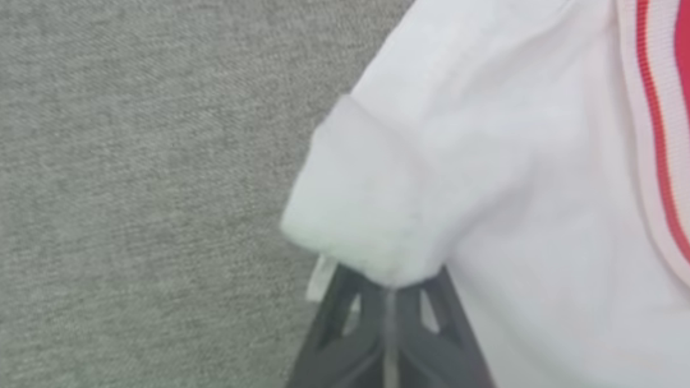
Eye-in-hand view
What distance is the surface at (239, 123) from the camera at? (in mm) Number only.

147

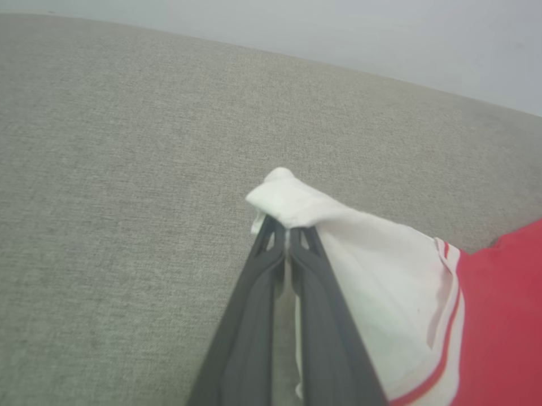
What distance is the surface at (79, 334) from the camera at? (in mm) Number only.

142

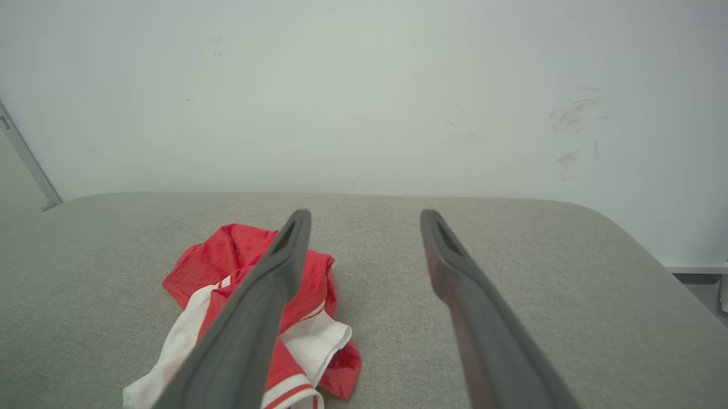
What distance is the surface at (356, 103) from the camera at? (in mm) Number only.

594

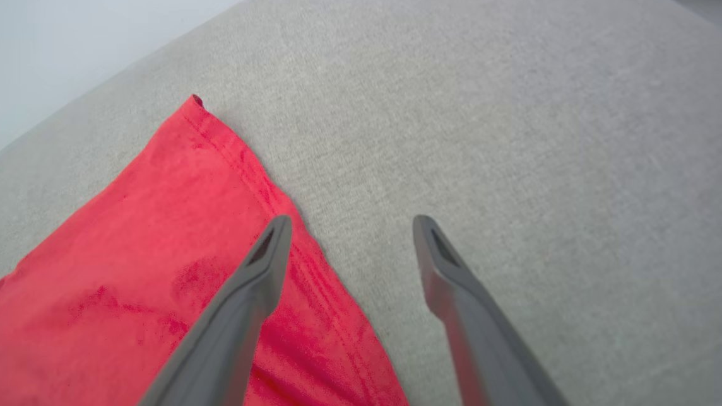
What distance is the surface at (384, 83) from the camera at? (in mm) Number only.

217

